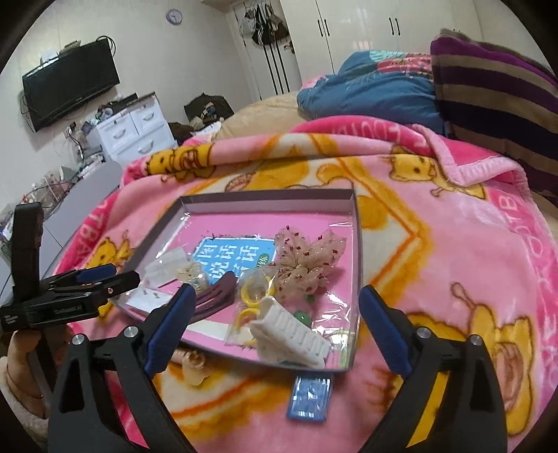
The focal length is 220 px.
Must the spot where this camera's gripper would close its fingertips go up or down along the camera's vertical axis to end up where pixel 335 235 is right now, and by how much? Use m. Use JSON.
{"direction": "up", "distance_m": 0.031}

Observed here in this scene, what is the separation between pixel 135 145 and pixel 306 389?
61.62 inches

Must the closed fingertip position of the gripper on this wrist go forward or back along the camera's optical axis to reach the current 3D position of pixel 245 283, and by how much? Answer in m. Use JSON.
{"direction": "forward", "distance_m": 0.088}

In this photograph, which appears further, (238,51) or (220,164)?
(238,51)

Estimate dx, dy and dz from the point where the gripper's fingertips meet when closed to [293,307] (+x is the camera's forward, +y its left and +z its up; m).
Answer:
(0.047, -0.012, -0.030)

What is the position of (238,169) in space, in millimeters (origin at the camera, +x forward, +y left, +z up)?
(469, 91, 137)

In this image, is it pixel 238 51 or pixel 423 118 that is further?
pixel 238 51

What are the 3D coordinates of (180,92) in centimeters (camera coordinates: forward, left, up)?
(171.4, 101.6, 143.3)

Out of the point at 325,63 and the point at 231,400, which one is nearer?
the point at 231,400

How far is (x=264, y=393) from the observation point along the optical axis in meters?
0.149

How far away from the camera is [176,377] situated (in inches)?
6.58

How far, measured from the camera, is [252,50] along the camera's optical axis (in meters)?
2.308

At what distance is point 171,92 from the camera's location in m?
1.624

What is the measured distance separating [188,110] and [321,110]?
1.909 meters

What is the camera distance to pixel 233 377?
16.4cm

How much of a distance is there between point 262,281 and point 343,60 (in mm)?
2561

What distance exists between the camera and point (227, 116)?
6.372ft

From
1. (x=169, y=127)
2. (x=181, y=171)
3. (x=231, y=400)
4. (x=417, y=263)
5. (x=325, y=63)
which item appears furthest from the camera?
(x=325, y=63)

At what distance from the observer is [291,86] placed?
8.558 ft

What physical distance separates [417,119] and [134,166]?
2.388 ft

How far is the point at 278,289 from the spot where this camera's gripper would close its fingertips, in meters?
0.068

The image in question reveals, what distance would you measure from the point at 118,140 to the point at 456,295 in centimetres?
161.4

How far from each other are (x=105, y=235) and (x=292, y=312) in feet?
1.604

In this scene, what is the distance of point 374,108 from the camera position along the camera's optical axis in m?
0.401

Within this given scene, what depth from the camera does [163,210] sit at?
0.417 meters

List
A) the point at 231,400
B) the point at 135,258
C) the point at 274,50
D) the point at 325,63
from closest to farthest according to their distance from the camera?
the point at 231,400
the point at 135,258
the point at 325,63
the point at 274,50

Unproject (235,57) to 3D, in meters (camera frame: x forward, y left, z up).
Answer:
(2.369, 0.625, 2.570)
